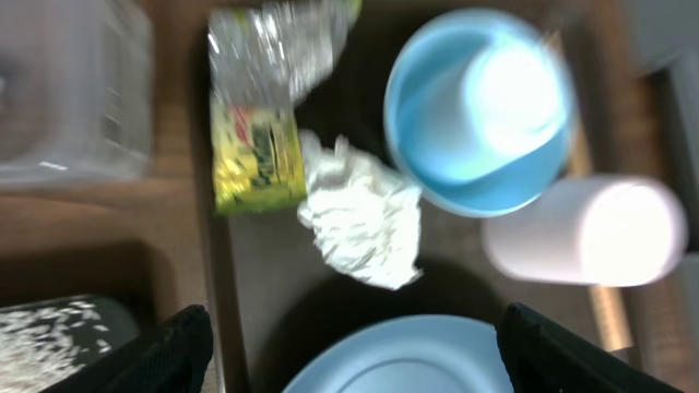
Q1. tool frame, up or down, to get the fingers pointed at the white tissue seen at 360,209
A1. down

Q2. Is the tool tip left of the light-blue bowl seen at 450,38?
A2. yes

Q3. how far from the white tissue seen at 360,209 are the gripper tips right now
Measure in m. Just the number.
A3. 0.115

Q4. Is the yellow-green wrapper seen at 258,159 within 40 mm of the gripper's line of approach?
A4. no

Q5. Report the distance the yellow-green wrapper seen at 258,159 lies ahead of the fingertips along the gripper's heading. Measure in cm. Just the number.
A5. 14.2

